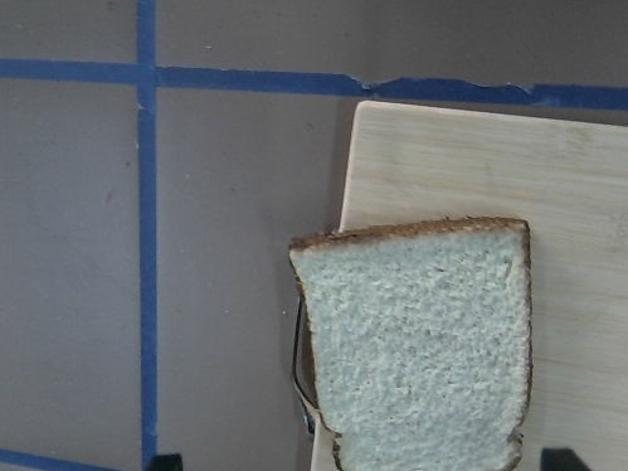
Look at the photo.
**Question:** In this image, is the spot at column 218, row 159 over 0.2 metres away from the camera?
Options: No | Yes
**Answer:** Yes

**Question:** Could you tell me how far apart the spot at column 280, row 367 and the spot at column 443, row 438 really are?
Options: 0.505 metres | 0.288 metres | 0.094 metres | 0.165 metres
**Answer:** 0.094 metres

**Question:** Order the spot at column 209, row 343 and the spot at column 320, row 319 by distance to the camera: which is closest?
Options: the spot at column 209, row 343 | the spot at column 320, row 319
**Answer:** the spot at column 320, row 319

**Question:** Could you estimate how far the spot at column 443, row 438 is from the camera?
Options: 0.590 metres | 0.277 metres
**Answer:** 0.277 metres

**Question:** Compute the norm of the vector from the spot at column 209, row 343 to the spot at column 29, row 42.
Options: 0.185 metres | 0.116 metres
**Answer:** 0.185 metres

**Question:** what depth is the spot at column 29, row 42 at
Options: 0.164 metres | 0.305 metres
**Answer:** 0.305 metres

